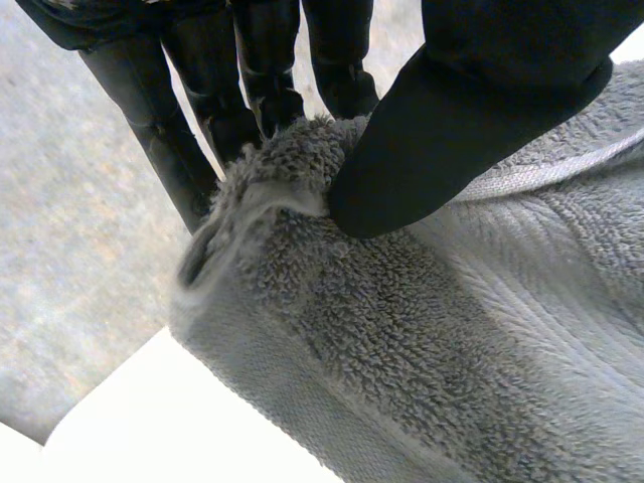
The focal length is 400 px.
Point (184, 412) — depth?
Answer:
Roughly 17.5 inches
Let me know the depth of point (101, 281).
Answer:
Roughly 22.6 inches
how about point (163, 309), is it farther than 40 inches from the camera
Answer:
No
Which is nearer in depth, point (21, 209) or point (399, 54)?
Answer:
Point (21, 209)
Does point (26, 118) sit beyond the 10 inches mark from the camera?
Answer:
Yes
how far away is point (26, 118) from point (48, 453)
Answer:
Roughly 17.5 inches
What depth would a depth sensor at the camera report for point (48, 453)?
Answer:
Roughly 20.9 inches
